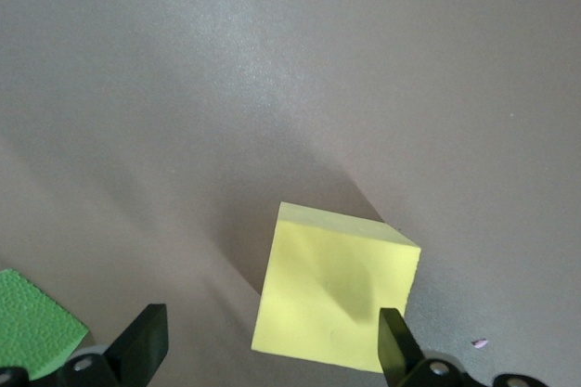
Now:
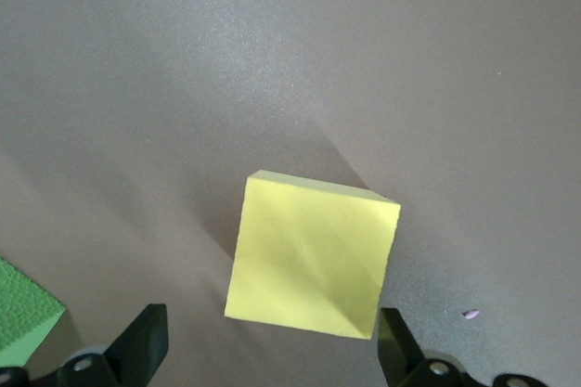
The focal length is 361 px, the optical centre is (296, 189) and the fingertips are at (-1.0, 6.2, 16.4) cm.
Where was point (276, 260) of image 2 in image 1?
[302, 297]
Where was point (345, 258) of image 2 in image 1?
[368, 296]
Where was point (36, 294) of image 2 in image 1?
[61, 317]
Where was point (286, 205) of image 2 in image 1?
[313, 245]
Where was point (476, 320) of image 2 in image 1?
[485, 349]
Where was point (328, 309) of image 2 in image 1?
[350, 345]
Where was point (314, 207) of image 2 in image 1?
[340, 247]
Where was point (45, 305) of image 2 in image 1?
[70, 328]
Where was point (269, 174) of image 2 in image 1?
[293, 208]
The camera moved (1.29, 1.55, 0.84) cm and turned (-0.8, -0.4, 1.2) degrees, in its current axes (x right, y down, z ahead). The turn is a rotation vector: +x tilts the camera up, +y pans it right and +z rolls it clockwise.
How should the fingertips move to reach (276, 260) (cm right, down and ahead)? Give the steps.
Same point in image 1: (302, 297)
Lens distortion: small
With the camera's turn undone = (302, 297) rotated by (0.8, 0.4, -1.2) degrees = (307, 291)
Shift in x = 307 - 276 = 31 px
Pixels from centre = 307 - 296 = 11 px
Depth = (focal length · move right - pixels from centre · move ahead) / shift = (361 · 1.29 - 11 · 0.84) / 31 = (465.69 - 9.24) / 31 = 456.45 / 31 = 14.7 cm
Right of the camera = (x - centre x) · depth / focal length = (276 - 296) · 14.7 / 361 = -0.8 cm
Down from the camera = (y - centre y) · depth / focal length = (260 - 189) · 14.7 / 361 = 2.9 cm
From the fingertips = (right, down, depth) - fingertips = (-0.8, 2.9, 14.7) - (-1.0, 6.2, 16.4) = (0.2, -3.3, -1.7) cm
Is that point where the fingertips would close? no
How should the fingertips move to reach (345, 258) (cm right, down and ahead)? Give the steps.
Same point in image 1: (368, 296)
Lens distortion: small
With the camera's turn undone = (368, 296) rotated by (0.8, 0.4, -1.2) degrees = (372, 289)
Shift in y = 289 - 258 = 31 px
Pixels from centre = 289 - 189 = 100 px
Depth = (focal length · move down - pixels from centre · move ahead) / shift = (361 · 1.55 - 100 · 0.84) / 31 = (559.55 - 84) / 31 = 475.55 / 31 = 15.3 cm
Right of the camera = (x - centre x) · depth / focal length = (345 - 296) · 15.3 / 361 = 2.1 cm
Down from the camera = (y - centre y) · depth / focal length = (258 - 189) · 15.3 / 361 = 2.9 cm
From the fingertips = (right, down, depth) - fingertips = (2.1, 2.9, 15.3) - (-1.0, 6.2, 16.4) = (3.1, -3.3, -1.1) cm
Is that point where the fingertips would close? no
